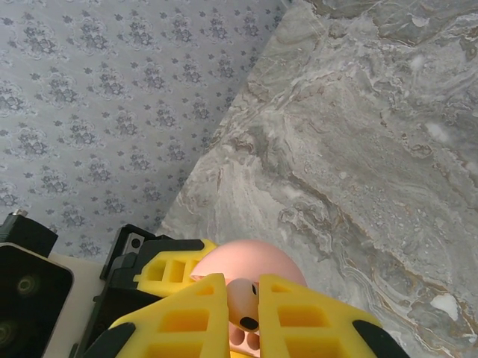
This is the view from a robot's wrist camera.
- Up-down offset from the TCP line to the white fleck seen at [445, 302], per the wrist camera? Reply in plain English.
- According to the wrist camera, the white fleck seen at [445, 302] sits relative to the claw's center line at 14.0 cm down.
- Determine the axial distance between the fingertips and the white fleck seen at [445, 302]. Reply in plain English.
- The along-axis distance from the fingertips to the white fleck seen at [445, 302] works out to 11.5 cm.
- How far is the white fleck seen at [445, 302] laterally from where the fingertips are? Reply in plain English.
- Lining my fingers up with the white fleck seen at [445, 302] takes a sideways move of 18.2 cm right.
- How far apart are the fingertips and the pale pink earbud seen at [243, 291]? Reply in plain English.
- The pale pink earbud seen at [243, 291] is located 0.8 cm from the end effector's fingertips.
